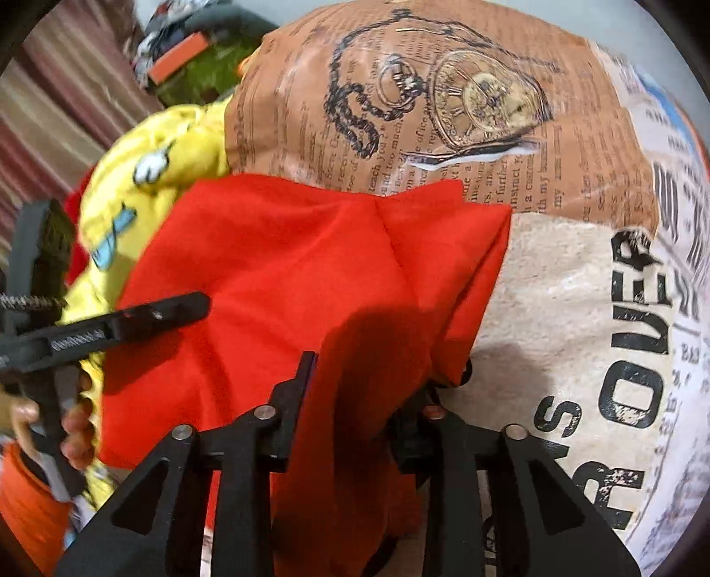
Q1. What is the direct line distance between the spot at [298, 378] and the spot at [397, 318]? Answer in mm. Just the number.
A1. 40

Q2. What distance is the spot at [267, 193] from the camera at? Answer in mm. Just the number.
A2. 167

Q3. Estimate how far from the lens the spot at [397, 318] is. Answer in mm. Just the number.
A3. 92

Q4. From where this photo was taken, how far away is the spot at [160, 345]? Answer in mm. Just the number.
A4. 129

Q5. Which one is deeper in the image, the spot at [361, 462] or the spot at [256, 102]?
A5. spot at [256, 102]

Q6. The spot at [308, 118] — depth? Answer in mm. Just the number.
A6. 210

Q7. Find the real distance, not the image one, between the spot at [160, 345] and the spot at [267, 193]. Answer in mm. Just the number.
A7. 117

